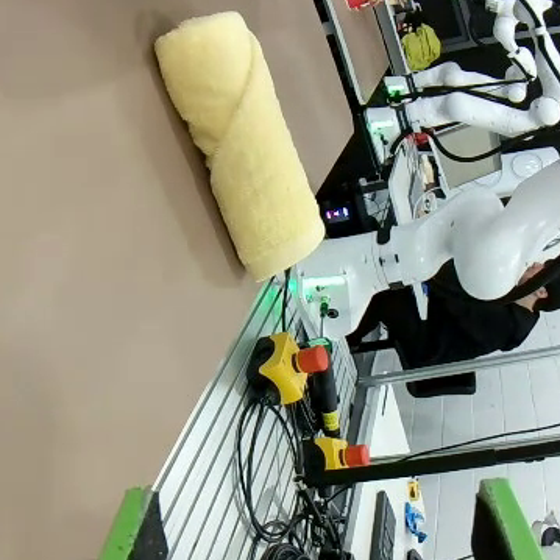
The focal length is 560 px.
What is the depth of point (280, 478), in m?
0.827
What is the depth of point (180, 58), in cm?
38.2
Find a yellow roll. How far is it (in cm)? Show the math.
Pixel: (237, 136)
Edge pixels: (205, 158), (285, 124)
Size in the image = sqrt((285 - 205)^2 + (158 - 124)^2) = 87 px
True size ≈ 7.0 cm
Depth = focal length * true size / size in the image = 560 * 7.0 / 87 = 45.1 cm
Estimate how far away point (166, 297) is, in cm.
37.6
